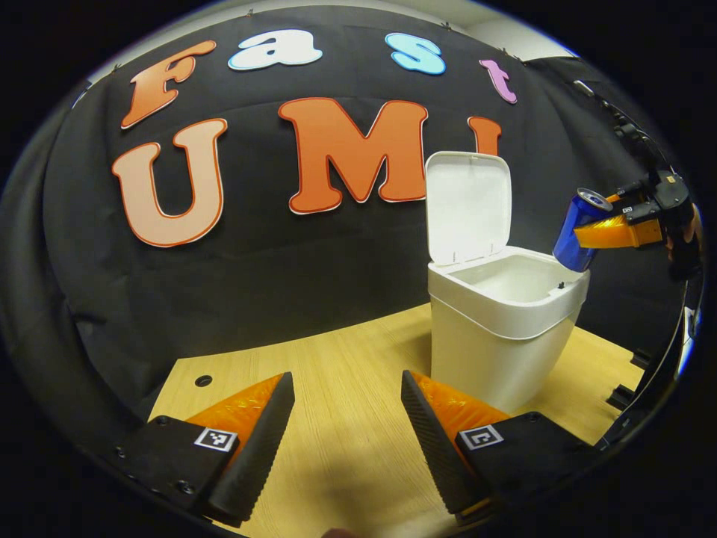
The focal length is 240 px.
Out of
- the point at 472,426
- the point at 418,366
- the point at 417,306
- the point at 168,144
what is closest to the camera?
the point at 472,426

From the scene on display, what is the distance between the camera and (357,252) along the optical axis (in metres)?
0.584

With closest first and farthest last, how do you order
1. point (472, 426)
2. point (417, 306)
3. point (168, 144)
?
point (472, 426) < point (168, 144) < point (417, 306)

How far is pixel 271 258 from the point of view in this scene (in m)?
0.511

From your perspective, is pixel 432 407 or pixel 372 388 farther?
pixel 372 388

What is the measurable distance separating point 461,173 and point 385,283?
399 mm

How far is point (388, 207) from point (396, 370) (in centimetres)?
44.5

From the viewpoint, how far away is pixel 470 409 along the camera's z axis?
0.085 meters

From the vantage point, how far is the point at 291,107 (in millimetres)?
378

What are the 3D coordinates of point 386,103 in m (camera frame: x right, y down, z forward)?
(0.074, -0.446, 0.436)

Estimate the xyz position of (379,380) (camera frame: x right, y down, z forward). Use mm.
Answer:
(52, 286, 486)

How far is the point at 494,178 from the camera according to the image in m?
0.345

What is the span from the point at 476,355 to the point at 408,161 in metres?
0.491

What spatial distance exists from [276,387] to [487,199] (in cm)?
42.1

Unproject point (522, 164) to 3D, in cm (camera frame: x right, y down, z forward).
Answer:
(58.6, -41.9, 62.2)

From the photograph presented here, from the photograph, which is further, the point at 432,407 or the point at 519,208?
the point at 519,208

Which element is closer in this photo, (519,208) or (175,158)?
(175,158)

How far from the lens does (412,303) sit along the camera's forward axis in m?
0.703

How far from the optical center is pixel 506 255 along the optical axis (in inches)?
14.91

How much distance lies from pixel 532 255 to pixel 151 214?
0.748m

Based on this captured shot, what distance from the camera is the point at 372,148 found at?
1.573 feet

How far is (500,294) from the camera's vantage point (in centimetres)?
39.3

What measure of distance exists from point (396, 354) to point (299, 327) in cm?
27.0
